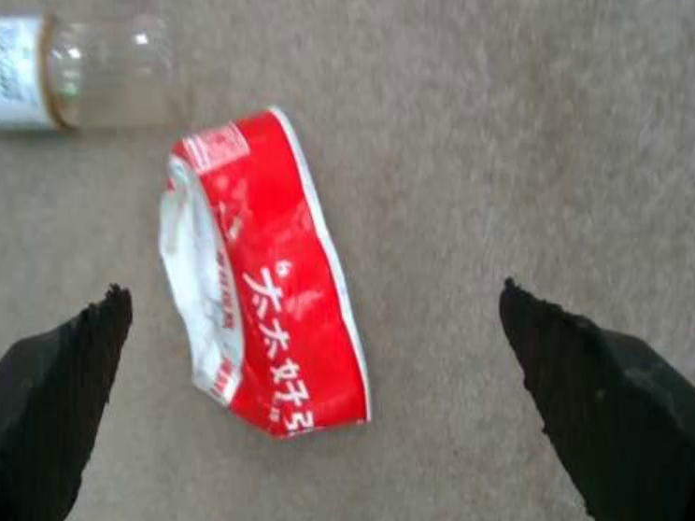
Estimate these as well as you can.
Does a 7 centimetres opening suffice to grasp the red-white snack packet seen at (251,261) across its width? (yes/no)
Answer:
No.
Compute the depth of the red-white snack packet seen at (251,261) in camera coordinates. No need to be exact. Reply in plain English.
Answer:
Measured from the camera, the red-white snack packet seen at (251,261) is 0.27 metres away.
